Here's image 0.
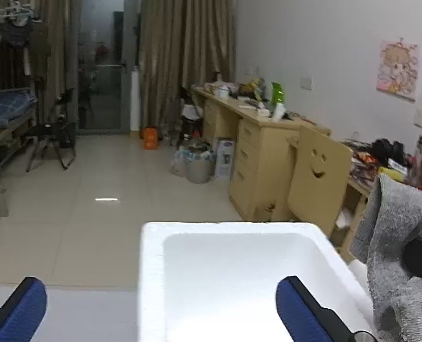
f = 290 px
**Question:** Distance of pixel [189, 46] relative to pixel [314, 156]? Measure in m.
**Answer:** The actual distance between pixel [314, 156] and pixel [189, 46] is close to 2.74 meters.

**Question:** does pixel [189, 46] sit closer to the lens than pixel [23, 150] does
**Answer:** no

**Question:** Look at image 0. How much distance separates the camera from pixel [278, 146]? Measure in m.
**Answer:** The camera is separated from pixel [278, 146] by 1.78 meters.

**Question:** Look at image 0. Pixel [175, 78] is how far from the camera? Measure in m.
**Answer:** The distance between the lens and pixel [175, 78] is 3.45 meters.

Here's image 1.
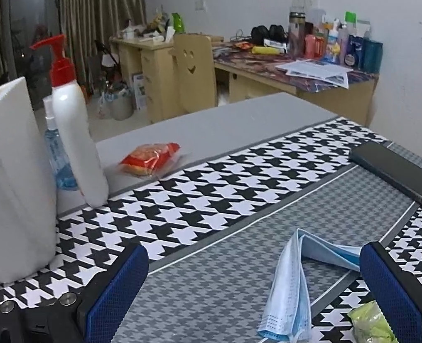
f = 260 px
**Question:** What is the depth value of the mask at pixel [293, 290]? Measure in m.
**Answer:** The distance from the camera to the mask at pixel [293, 290] is 0.16 meters.

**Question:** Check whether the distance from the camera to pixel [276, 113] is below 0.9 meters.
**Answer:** yes

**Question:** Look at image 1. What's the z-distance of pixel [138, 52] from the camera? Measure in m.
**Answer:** From the lens, pixel [138, 52] is about 2.27 meters away.

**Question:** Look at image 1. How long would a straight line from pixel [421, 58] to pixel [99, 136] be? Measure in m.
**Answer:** The real-world distance between pixel [421, 58] and pixel [99, 136] is approximately 2.35 meters.

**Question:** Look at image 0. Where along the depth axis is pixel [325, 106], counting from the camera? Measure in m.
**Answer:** The distance from the camera to pixel [325, 106] is 1.95 meters.

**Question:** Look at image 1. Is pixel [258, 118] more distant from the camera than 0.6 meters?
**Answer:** no

